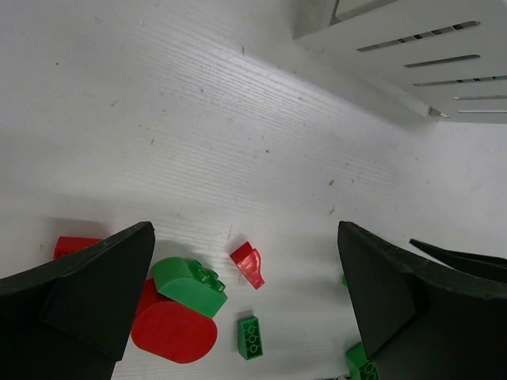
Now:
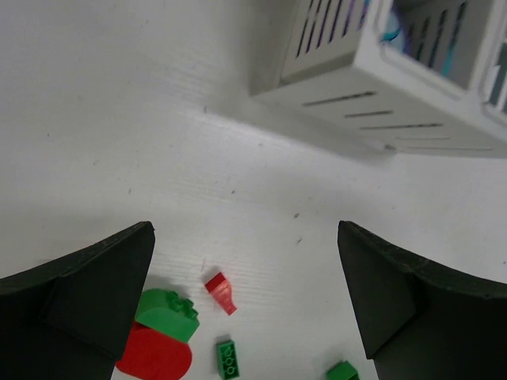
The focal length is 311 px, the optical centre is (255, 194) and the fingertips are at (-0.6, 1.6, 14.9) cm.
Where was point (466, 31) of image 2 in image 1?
out of view
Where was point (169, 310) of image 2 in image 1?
[194, 280]
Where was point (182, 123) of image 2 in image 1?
[216, 64]
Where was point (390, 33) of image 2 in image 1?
out of view
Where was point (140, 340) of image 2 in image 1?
[162, 313]
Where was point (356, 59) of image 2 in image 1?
out of view
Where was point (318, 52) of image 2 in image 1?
out of view
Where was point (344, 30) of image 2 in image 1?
out of view
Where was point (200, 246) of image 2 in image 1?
[227, 211]
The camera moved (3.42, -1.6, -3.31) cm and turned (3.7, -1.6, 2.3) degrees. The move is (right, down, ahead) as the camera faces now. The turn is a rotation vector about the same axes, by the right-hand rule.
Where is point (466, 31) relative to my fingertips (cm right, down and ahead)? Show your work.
In image 1: out of view, so can't triangulate
Estimated depth ≈ 19.3 cm
Right of the camera ≈ 13.2 cm
Down from the camera ≈ -10.3 cm
Offset = (right, down, depth) - fingertips = (13.2, -10.3, 19.3) - (-0.6, 1.6, 14.9) = (13.8, -11.9, 4.4) cm
Between the fingers? no
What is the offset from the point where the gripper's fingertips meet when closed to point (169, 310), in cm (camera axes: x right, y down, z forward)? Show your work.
In image 1: (194, 280)
Lens distortion: small
Corrected for the turn = (194, 280) rotated by (-3.7, 1.6, -2.3) degrees = (206, 304)
Parallax in x = 206 - 169 = 37 px
Pixels from centre = 206 - 255 = -49 px
Depth = (focal length · move right - pixels from centre · move ahead) / parallax = (311 · 3.42 - (-49) · (-3.31)) / 37 = (1063.62 - 162.19) / 37 = 901.43 / 37 = 24.4 cm
Right of the camera = (x - centre x) · depth / focal length = (169 - 255) · 24.4 / 311 = -6.7 cm
Down from the camera = (y - centre y) · depth / focal length = (310 - 194) · 24.4 / 311 = 9.1 cm
Offset = (right, down, depth) - fingertips = (-6.7, 9.1, 24.4) - (-0.6, 1.6, 14.9) = (-6.1, 7.5, 9.5) cm
Between the fingers? no
